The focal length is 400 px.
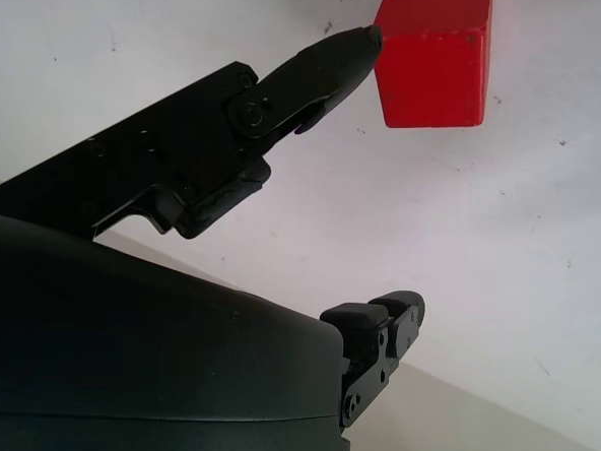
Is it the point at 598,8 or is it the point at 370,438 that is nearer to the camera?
the point at 598,8

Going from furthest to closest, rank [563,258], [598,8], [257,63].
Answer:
[563,258], [257,63], [598,8]

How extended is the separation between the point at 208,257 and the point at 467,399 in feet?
1.469

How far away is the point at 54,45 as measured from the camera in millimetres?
299

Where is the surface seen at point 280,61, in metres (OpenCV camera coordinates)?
(-0.012, -0.099, 0.242)

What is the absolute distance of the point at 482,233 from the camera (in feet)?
0.997

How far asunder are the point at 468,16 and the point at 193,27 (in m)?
0.167

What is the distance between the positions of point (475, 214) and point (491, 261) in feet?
0.202

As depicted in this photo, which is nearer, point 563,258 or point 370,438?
point 563,258

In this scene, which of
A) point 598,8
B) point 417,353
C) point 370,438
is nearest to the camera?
point 598,8

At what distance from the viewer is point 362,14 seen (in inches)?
7.95

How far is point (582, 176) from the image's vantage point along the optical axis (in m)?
0.234

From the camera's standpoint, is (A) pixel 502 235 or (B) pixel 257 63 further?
(A) pixel 502 235

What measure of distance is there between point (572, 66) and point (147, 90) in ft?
0.890

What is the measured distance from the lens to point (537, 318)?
37.3 cm

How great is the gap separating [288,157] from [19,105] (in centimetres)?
27.0

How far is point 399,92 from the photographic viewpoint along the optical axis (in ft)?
0.553

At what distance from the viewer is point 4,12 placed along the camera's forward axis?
0.960 feet

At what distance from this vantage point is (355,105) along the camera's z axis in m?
0.252

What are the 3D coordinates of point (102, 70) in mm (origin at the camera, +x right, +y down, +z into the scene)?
(-149, -116, 302)

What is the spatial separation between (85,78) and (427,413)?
644 millimetres

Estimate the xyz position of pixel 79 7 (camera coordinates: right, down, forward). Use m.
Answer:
(-0.145, -0.143, 0.265)

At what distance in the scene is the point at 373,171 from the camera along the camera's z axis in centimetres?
29.3
